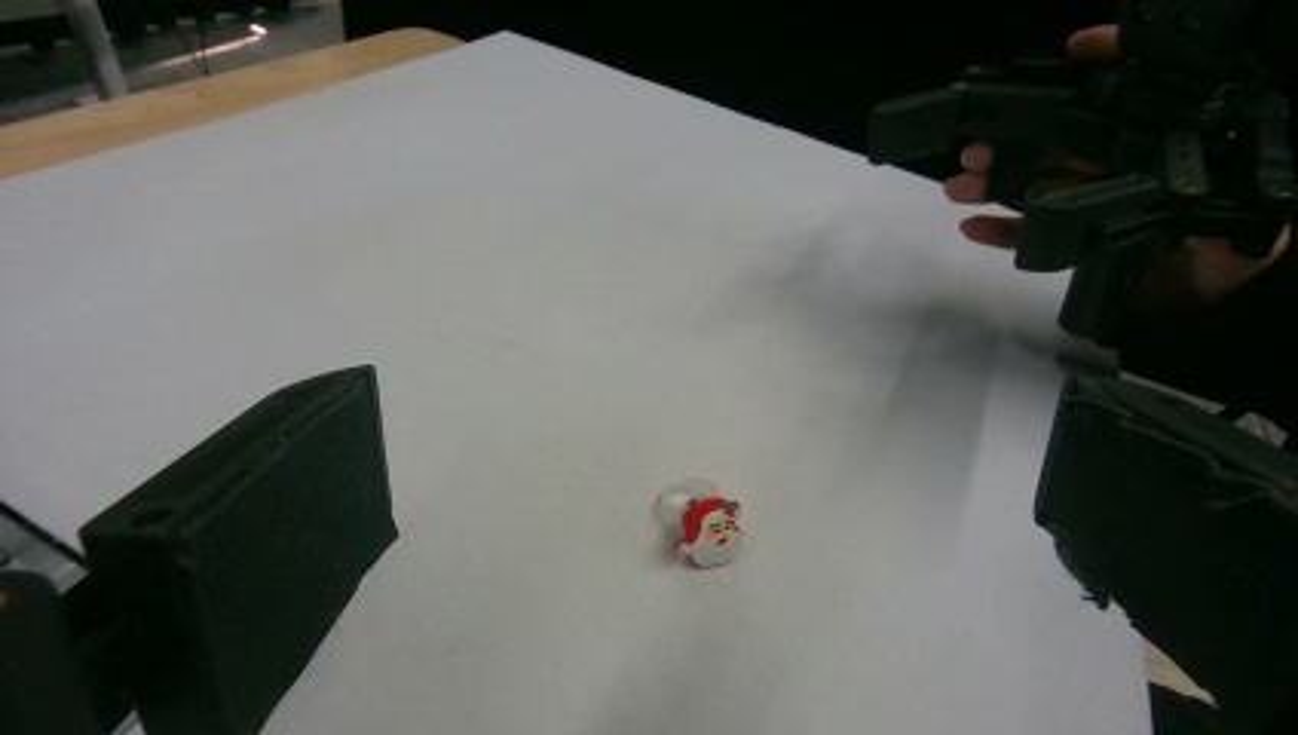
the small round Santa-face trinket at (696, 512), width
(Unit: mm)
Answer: 23 millimeters
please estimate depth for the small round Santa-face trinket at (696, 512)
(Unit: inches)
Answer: 8.1 inches
